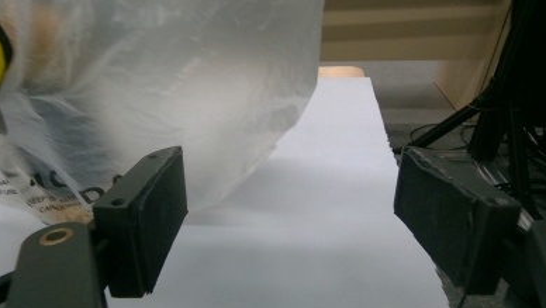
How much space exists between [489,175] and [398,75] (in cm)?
122.6

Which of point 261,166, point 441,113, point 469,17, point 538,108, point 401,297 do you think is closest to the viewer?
point 401,297

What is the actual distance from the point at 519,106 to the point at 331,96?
1.18m

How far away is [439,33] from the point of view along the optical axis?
56.28 inches

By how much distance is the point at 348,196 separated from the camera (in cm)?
21.7

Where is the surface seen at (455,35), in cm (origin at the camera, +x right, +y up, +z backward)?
(85.9, 55.7, -143.2)

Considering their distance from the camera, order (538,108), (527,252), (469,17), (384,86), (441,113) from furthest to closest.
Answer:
(384,86) → (441,113) → (469,17) → (538,108) → (527,252)

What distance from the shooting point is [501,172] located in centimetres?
123.8

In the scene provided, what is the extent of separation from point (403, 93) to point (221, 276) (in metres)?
2.11

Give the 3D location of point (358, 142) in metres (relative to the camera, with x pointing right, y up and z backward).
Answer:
(0.077, 0.010, -0.276)

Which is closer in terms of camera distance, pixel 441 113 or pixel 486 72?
pixel 486 72

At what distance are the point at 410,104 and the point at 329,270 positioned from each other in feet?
6.34

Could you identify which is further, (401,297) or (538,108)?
(538,108)

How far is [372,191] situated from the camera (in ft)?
0.72

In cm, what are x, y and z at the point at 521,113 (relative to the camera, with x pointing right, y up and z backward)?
(94.1, 15.5, -114.9)

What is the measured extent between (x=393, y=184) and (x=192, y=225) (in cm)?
14.5

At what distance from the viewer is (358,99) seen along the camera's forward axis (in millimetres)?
350

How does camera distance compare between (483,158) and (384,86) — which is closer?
(483,158)

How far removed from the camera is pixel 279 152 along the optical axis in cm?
27.3

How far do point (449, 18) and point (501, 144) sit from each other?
60.8cm

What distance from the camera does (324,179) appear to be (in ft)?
0.77

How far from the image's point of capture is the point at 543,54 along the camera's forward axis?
1.06 meters

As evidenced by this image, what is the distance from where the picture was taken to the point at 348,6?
1397 millimetres
